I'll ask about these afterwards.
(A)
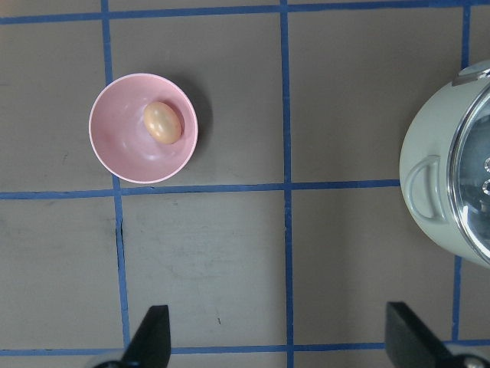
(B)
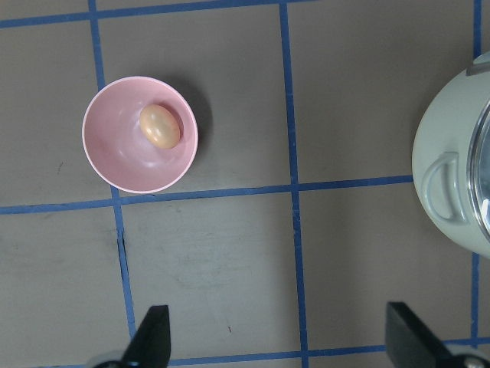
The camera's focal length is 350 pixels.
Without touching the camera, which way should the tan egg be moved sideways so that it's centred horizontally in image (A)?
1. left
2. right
2
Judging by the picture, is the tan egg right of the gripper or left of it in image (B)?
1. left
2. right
1
